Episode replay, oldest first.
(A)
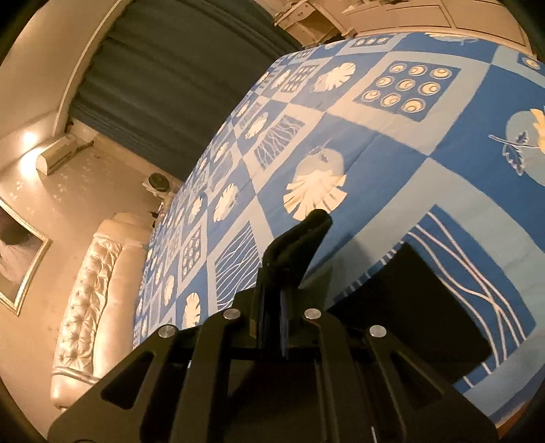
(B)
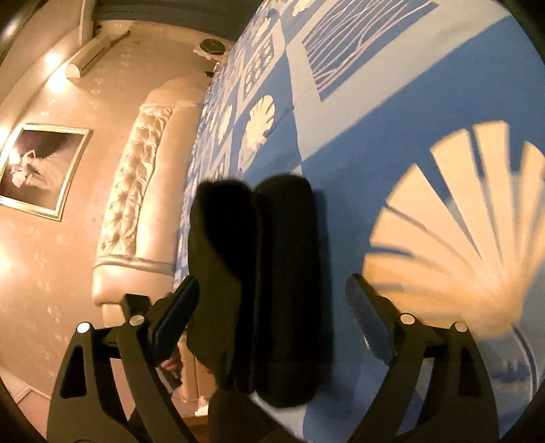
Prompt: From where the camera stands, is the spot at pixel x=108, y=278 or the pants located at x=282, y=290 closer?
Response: The pants located at x=282, y=290.

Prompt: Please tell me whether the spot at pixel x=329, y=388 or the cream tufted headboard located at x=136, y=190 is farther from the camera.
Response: The cream tufted headboard located at x=136, y=190.

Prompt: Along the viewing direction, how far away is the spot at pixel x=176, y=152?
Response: Around 50.3 in.

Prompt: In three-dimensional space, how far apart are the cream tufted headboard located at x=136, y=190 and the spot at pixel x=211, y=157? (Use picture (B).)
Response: Around 34.4 in.

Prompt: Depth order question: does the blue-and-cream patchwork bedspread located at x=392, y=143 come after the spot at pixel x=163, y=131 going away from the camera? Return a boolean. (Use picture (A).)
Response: False

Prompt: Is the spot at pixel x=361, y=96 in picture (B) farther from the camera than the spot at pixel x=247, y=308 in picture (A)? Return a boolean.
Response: True

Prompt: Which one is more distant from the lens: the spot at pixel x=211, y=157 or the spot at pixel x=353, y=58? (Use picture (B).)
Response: The spot at pixel x=211, y=157.

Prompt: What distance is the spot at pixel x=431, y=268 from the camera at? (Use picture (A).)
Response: Around 5.4 in.

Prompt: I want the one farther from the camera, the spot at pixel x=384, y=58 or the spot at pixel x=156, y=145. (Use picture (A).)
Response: The spot at pixel x=156, y=145.

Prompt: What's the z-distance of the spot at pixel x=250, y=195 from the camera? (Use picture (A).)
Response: Around 18.7 in.

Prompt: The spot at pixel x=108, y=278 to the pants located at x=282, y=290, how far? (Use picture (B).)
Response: Around 51.1 in.

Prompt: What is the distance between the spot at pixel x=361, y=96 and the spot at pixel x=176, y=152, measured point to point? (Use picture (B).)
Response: Around 55.6 in.

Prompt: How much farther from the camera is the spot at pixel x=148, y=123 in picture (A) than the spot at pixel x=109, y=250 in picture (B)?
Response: 41.3 in.

